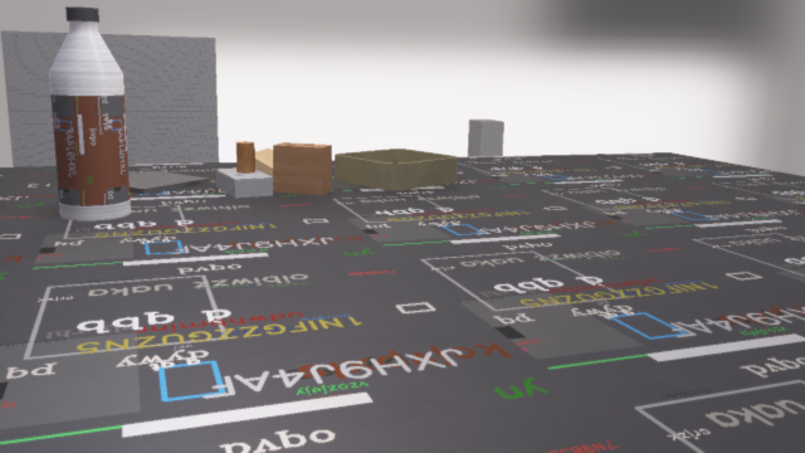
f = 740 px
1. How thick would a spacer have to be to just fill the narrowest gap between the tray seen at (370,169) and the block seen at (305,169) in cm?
6
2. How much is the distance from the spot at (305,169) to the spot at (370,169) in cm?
10
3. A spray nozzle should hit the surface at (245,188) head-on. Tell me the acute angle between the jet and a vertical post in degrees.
90
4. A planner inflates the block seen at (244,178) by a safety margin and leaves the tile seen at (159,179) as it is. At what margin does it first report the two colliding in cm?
3
